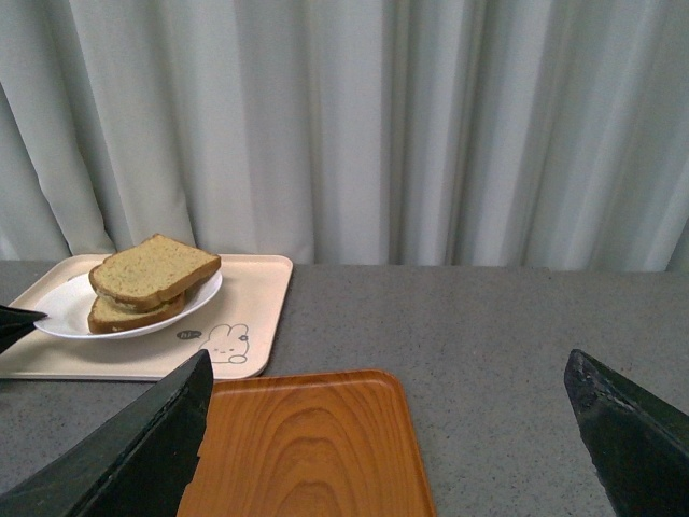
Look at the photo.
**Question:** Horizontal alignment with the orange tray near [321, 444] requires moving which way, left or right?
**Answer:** Left.

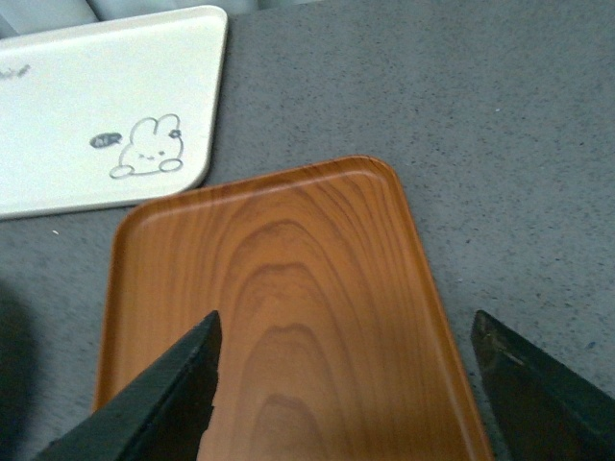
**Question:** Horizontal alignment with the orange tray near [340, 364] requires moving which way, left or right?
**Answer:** Right.

